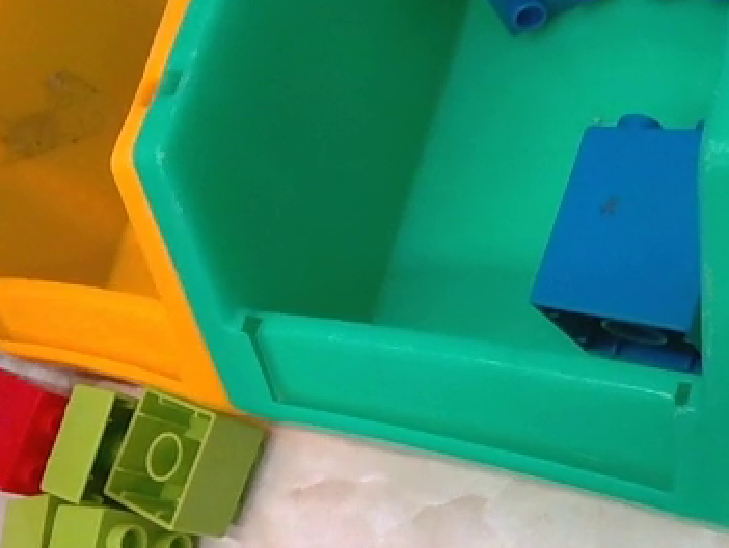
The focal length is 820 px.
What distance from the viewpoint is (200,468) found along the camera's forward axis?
207 mm

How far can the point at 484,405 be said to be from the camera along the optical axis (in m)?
0.147

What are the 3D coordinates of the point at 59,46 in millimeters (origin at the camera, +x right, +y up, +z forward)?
(-98, 73, 276)

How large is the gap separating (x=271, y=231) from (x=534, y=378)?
0.073 m

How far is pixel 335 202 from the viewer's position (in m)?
0.201

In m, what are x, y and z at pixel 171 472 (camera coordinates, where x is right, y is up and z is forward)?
(-0.052, -0.054, 0.221)

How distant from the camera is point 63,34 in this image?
0.909ft

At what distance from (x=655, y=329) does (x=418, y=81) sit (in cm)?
10.8

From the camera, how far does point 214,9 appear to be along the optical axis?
0.561 ft

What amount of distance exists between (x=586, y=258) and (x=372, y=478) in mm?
85

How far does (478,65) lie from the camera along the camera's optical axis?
0.750ft

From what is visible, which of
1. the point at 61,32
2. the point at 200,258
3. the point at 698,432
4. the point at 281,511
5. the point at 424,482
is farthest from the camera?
the point at 61,32

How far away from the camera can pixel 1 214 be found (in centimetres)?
26.3

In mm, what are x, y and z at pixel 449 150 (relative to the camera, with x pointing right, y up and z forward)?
(23, 33, 222)

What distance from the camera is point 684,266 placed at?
0.459 ft

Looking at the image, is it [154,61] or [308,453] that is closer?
[154,61]

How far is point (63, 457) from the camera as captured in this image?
22.7cm

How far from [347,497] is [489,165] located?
0.093 metres

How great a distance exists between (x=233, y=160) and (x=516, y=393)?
77 mm

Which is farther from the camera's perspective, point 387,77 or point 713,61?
point 387,77

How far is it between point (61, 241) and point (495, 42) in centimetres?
15.5

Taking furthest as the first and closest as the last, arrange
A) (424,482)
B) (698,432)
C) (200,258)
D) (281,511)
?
1. (281,511)
2. (424,482)
3. (200,258)
4. (698,432)

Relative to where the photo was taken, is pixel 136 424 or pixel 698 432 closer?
pixel 698 432
